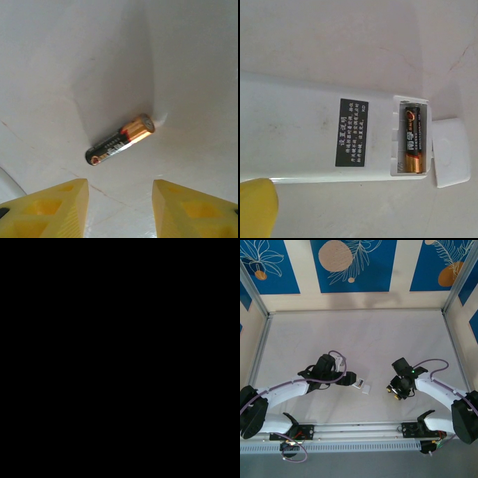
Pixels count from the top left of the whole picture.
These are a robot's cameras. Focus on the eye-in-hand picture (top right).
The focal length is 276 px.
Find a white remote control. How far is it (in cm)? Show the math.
Pixel: (294, 129)
Endpoints: (329, 181), (330, 85)
Apparent span = √((330 − 329)² + (181 − 85)²) = 96 px
Physical span ≈ 5.1 cm
Distance = focal length × physical span ÷ apparent span = 276 × 5.1 ÷ 96 = 14.7 cm
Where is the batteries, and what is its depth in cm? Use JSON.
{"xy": [414, 135], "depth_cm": 17.9}
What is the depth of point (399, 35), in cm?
20.4
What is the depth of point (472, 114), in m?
0.230
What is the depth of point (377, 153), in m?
0.160
